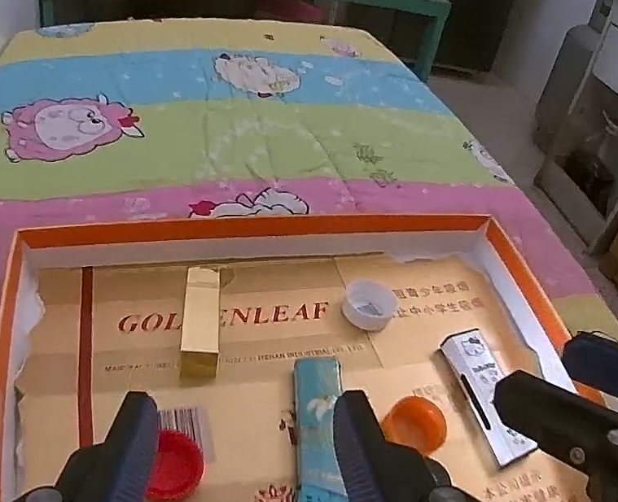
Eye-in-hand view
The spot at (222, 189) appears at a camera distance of 34.4 cm.
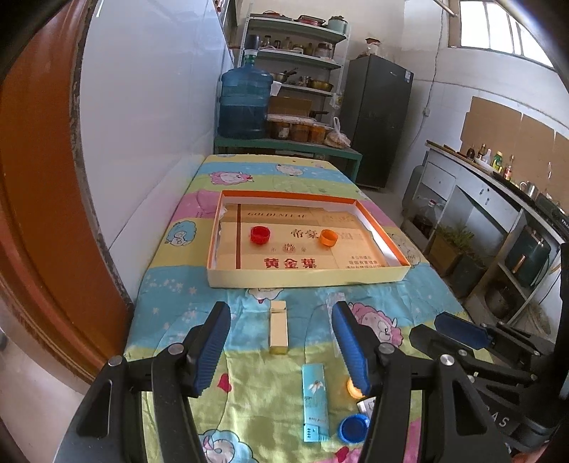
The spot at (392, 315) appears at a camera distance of 26.4 cm.
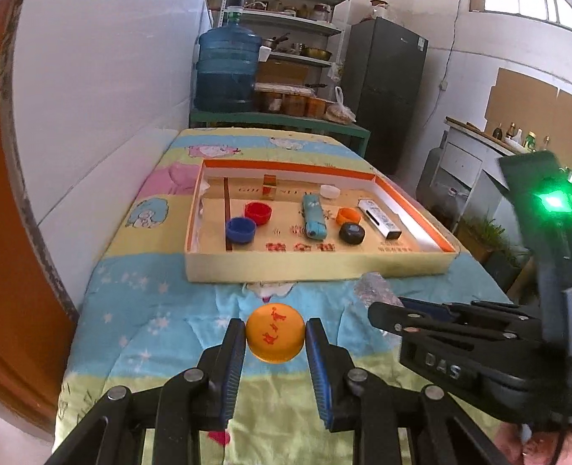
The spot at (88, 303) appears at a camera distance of 16.3 cm.
